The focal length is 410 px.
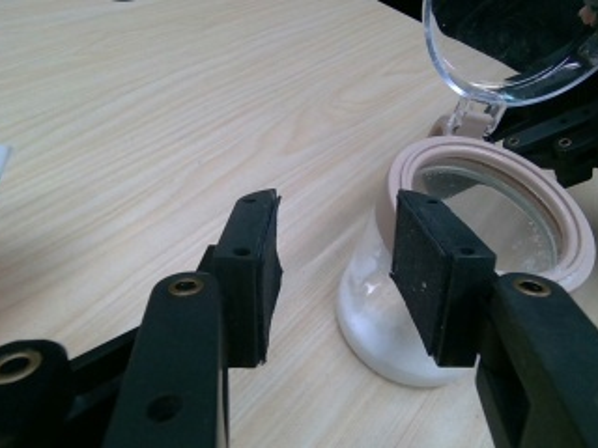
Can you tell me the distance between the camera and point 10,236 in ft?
0.709

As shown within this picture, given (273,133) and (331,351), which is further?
(273,133)

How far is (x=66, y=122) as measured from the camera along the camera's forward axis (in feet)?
0.909

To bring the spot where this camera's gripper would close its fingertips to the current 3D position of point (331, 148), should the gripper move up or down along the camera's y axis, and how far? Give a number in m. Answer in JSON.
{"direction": "up", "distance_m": 0.058}

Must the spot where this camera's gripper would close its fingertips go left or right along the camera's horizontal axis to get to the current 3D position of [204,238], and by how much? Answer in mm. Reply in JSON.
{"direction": "left", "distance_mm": 67}

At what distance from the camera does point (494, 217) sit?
0.574 ft

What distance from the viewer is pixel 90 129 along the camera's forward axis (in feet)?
0.907

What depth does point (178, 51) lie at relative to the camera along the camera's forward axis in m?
0.354

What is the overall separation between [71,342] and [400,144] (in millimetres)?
253

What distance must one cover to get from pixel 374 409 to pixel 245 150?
0.185 metres

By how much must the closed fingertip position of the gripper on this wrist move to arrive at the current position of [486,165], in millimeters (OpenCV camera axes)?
(66, -27, 57)

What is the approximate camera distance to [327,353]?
200mm

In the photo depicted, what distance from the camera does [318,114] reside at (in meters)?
0.326

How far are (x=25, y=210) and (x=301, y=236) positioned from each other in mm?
155

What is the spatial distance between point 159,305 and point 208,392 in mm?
22

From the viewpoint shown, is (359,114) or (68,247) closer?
(68,247)

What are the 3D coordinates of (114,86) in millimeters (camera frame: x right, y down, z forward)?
(-139, -104, 309)

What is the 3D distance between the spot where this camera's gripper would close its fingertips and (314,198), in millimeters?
155

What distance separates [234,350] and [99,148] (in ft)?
0.751

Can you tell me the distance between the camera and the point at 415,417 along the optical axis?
0.186m

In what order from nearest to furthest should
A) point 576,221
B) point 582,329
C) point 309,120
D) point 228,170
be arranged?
point 582,329 < point 576,221 < point 228,170 < point 309,120

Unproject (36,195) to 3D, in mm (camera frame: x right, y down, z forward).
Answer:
(-150, -17, 235)

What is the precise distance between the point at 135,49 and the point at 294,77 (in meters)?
0.136

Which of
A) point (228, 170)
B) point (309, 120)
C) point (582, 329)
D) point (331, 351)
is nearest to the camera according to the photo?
point (582, 329)

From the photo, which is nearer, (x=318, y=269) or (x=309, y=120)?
(x=318, y=269)

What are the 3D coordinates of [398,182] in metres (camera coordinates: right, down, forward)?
(0.036, -0.015, 0.147)

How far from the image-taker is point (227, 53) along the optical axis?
36.3 cm
